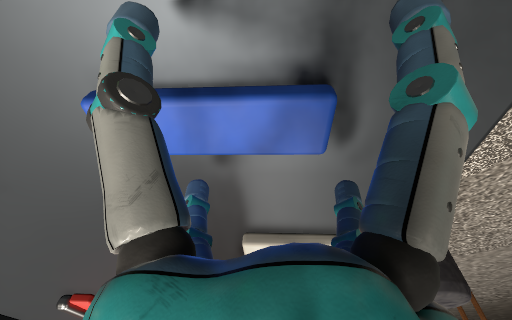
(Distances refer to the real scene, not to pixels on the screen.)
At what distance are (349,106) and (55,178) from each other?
0.846ft

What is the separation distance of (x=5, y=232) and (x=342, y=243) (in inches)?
16.25

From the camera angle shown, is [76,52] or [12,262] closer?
[76,52]

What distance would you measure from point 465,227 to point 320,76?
2413 mm

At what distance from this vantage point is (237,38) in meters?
0.119

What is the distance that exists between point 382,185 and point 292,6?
0.099m

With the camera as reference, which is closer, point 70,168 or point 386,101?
point 386,101

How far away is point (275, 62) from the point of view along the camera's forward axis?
0.417ft

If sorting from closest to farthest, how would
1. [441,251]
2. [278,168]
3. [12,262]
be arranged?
1. [441,251]
2. [278,168]
3. [12,262]

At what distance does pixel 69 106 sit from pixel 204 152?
0.096 meters

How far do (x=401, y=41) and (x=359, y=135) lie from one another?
96 mm

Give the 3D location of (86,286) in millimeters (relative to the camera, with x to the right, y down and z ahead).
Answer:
(-333, 248, 447)

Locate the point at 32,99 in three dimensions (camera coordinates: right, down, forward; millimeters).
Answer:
(-149, -40, 151)

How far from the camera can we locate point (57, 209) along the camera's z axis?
0.248 metres

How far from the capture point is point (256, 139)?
0.144 m

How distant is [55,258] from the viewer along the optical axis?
0.350m

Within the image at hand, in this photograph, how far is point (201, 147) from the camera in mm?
150

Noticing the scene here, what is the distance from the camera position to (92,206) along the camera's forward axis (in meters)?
0.241

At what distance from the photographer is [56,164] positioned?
0.196 metres

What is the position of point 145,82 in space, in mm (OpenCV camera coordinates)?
(-32, -22, 65)

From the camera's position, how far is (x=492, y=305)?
3.179 meters

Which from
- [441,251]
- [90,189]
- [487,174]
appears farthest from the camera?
[487,174]

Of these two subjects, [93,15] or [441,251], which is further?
[93,15]
